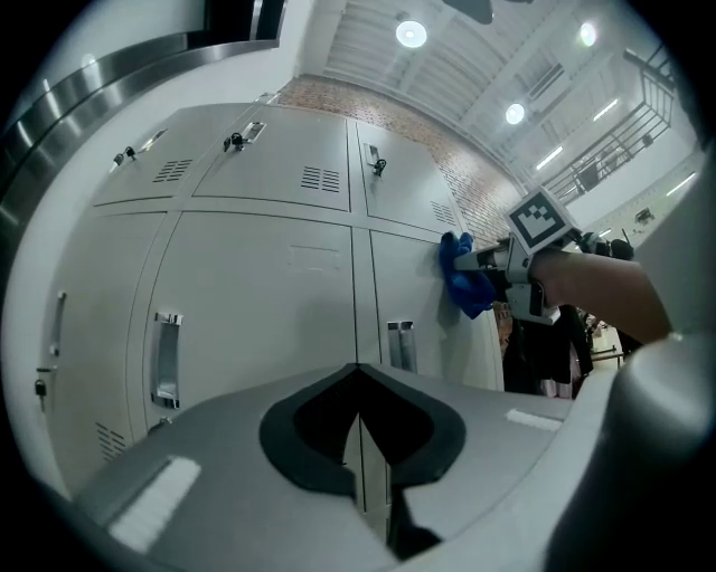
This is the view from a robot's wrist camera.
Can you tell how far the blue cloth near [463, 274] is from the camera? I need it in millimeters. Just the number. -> 260
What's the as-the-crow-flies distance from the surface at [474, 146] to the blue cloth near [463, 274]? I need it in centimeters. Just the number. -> 514.6
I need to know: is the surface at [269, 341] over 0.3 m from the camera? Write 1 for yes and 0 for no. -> 0
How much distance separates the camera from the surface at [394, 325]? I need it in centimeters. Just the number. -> 22.3
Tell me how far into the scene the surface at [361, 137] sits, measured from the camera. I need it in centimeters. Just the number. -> 38.3
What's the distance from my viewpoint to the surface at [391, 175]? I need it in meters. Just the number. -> 0.349
